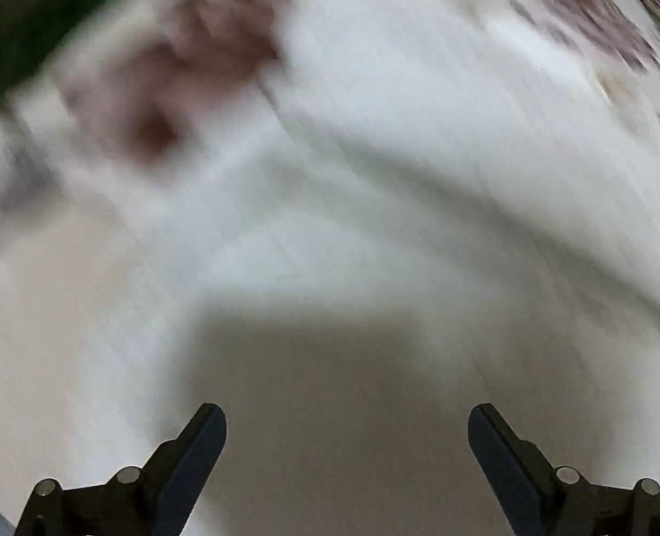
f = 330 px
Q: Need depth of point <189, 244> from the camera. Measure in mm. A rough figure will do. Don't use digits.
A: one hundred eighty-seven millimetres
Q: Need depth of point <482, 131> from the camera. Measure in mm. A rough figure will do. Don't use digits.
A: one hundred eighty-eight millimetres
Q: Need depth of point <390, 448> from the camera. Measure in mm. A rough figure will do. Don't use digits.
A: one hundred sixty-three millimetres
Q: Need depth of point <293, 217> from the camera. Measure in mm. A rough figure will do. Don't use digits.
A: one hundred eighty-seven millimetres
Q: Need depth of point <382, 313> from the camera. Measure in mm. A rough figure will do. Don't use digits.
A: one hundred seventy-five millimetres
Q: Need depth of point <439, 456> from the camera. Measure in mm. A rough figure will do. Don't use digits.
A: one hundred sixty-two millimetres
